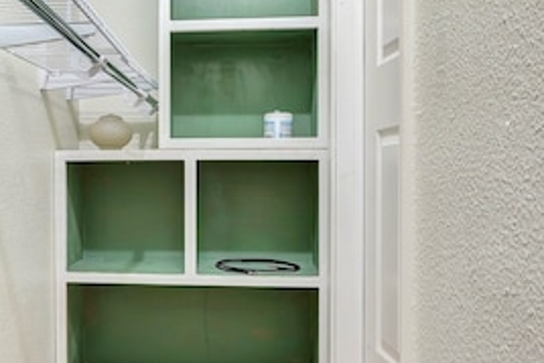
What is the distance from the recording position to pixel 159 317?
2.03 m

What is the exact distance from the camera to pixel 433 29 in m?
0.89

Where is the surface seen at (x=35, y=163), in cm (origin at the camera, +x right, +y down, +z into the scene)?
(-63, -5, 159)

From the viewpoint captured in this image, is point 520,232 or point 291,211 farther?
point 291,211

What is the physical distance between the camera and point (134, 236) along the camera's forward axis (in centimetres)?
203

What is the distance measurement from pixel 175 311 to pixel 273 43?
93 cm

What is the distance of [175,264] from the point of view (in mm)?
1913

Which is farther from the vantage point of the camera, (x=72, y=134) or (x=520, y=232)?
(x=72, y=134)

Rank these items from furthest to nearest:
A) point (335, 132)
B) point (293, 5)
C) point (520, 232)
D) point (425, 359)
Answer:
point (293, 5) → point (335, 132) → point (425, 359) → point (520, 232)

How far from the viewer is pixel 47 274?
5.57 feet

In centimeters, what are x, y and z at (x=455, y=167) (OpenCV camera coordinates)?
(22, -2, 82)

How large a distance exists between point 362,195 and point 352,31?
44 cm

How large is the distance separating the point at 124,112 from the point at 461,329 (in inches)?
57.8

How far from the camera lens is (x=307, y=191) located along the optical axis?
6.79 feet

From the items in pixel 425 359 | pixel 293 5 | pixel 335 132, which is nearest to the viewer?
pixel 425 359

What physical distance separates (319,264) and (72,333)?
2.52 feet

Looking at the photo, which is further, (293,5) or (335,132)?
(293,5)

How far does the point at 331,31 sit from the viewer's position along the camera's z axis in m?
1.72

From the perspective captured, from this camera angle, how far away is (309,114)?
204 cm

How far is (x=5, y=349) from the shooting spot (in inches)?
53.4

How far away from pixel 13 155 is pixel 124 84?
0.34 metres

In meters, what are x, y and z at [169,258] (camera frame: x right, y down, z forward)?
(-0.34, 0.25, 2.00)

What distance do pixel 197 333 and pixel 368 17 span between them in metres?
1.10
